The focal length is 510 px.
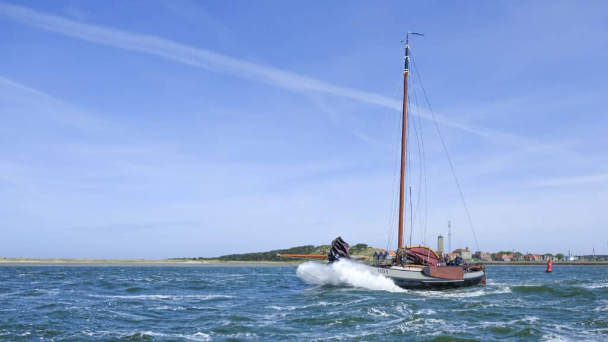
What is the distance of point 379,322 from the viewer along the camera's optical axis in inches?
912

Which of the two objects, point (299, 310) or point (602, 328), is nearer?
point (602, 328)

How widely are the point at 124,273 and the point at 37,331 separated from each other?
2285 inches

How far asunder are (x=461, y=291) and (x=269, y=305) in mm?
16841

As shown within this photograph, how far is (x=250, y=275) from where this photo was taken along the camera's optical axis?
7338 centimetres

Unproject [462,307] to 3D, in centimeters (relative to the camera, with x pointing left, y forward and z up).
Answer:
(-896, 2884, -772)

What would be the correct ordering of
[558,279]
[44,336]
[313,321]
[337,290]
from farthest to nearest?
[558,279] > [337,290] > [313,321] > [44,336]

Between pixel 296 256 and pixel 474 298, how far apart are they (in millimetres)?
16099

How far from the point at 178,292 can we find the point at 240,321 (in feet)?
57.0

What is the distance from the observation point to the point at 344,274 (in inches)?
1529

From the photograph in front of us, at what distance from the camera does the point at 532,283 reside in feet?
171

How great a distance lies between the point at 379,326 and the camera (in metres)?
22.1

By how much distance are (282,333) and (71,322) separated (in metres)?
10.00

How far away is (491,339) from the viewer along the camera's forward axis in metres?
19.7

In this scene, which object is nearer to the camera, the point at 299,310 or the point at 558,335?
the point at 558,335

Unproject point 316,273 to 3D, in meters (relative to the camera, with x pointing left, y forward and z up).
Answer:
(-0.97, 40.78, -8.17)

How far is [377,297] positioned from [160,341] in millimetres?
16775

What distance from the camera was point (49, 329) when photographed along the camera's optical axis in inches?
842

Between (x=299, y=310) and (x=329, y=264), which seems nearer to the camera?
(x=299, y=310)

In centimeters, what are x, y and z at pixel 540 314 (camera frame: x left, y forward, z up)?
(-1251, 2702, -758)

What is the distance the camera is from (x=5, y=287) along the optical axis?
137 feet

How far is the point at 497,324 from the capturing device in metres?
23.2

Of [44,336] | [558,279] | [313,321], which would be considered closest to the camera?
[44,336]
